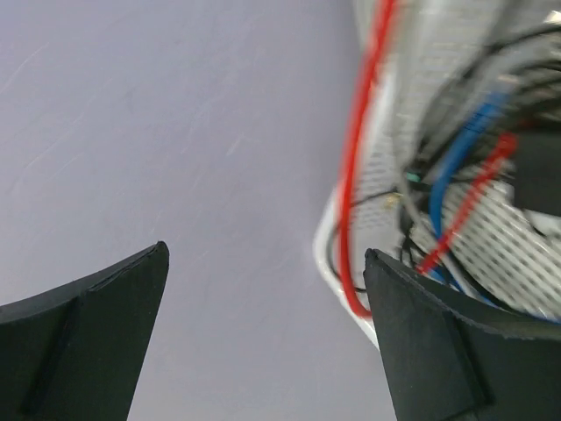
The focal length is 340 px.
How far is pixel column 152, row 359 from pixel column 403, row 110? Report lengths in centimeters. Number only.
29.9
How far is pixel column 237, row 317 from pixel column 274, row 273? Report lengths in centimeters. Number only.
5.9
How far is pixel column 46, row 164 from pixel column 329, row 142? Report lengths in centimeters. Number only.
26.5
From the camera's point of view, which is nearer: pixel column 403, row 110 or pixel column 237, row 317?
pixel column 403, row 110
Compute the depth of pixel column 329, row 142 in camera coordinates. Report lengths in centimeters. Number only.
38.1
